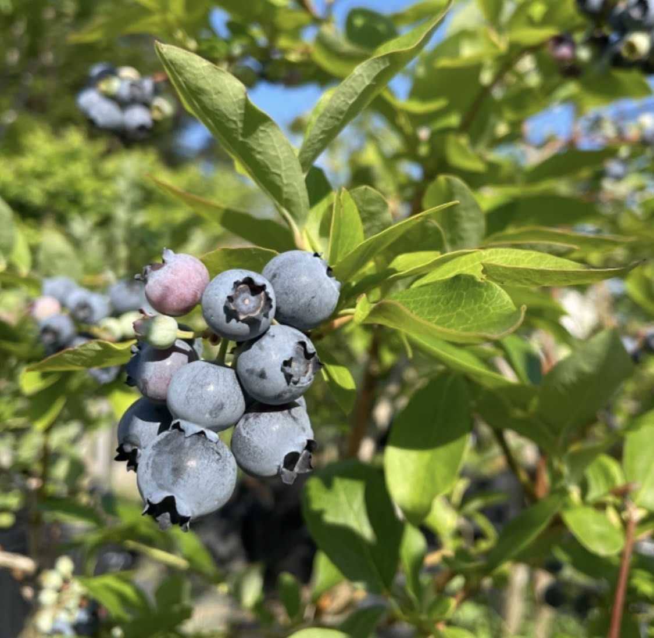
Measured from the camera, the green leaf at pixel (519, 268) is 169 mm away.
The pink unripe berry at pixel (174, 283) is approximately 12 mm in width.
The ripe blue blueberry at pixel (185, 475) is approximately 16 mm in width.
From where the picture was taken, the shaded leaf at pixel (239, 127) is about 190 mm away.
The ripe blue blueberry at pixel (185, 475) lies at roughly 168 mm from the camera.
